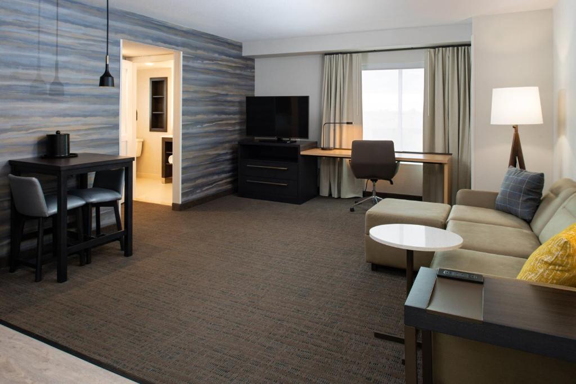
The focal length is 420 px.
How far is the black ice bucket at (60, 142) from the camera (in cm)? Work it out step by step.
Opposite edges: (44, 154), (76, 154)
Actual span across the line of sight ~ 26.6 cm
Span in the image = 76 - 44 = 32 px
Distance = focal length * actual span / span in the image = 420 * 26.6 / 32 = 349.1 cm
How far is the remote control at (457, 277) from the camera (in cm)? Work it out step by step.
Opposite edges: (437, 272), (483, 279)
Actual span across the line of sight ~ 17.9 cm
Span in the image = sqrt((483 - 437)**2 + (279 - 272)**2) = 47 px
Distance = focal length * actual span / span in the image = 420 * 17.9 / 47 = 160.0 cm
